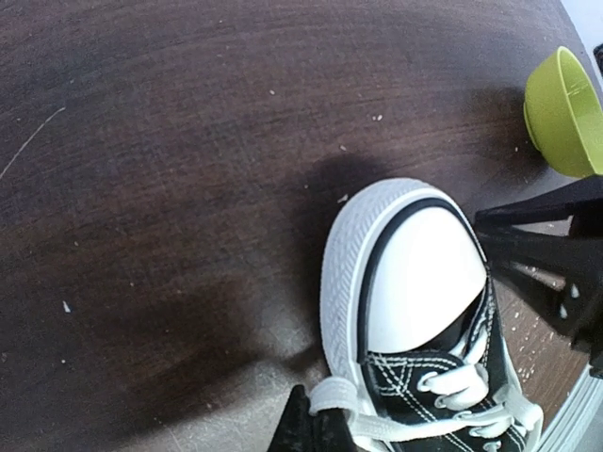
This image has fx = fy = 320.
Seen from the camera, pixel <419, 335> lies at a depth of 101 mm.
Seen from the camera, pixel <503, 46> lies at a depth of 210 mm.
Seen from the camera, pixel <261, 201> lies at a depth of 123 mm.
